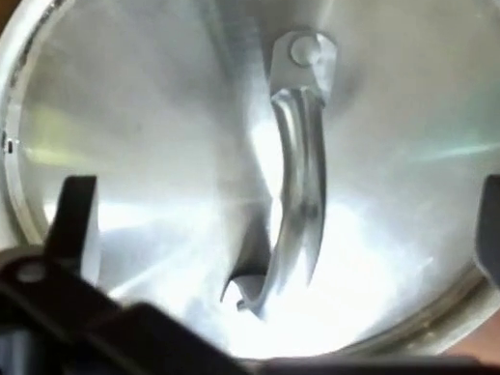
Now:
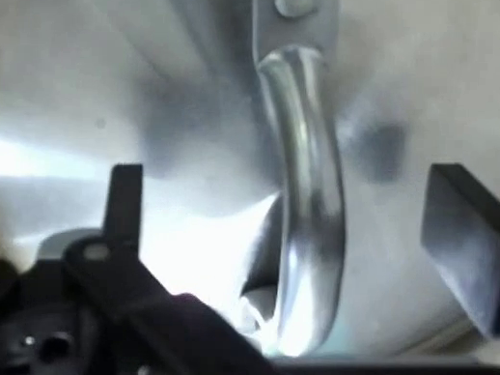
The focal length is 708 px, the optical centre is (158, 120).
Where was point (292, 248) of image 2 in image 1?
moved
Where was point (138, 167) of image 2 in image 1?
moved
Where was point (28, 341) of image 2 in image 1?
on the gripper
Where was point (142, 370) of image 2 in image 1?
on the gripper
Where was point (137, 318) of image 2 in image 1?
on the gripper
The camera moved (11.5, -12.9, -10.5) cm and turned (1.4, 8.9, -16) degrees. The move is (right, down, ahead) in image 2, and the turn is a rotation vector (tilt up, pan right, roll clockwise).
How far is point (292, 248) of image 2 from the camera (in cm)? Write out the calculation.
Same point in image 1: it moved, so can't triangulate
Estimated depth ≈ 16.2 cm
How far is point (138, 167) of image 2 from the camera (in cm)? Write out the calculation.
Same point in image 1: it moved, so can't triangulate
Estimated depth ≈ 15.7 cm
